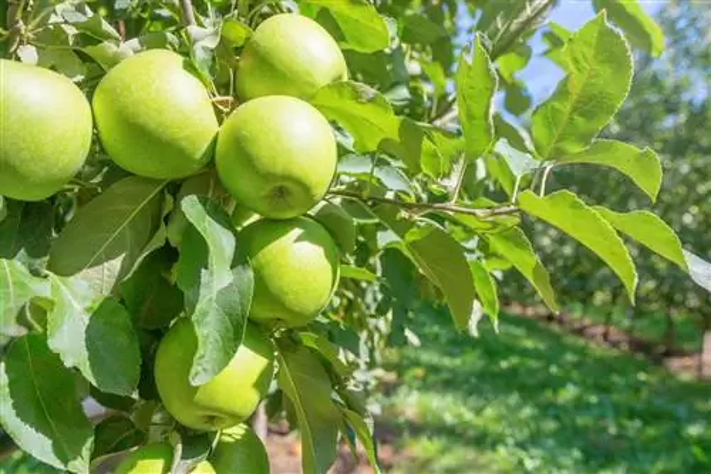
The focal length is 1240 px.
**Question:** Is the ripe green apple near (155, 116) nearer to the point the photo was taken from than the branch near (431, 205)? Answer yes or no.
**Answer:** yes

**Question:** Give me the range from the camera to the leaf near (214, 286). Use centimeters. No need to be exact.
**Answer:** Seen from the camera, the leaf near (214, 286) lies at a depth of 70 cm.

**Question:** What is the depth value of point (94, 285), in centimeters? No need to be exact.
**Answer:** The depth of point (94, 285) is 73 cm.

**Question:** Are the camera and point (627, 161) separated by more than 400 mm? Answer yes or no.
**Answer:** yes

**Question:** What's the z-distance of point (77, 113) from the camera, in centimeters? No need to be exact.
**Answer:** In this image, the depth of point (77, 113) is roughly 70 cm.

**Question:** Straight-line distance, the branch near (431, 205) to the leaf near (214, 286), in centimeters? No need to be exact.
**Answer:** Measured point to point, the branch near (431, 205) and the leaf near (214, 286) are 18 cm apart.

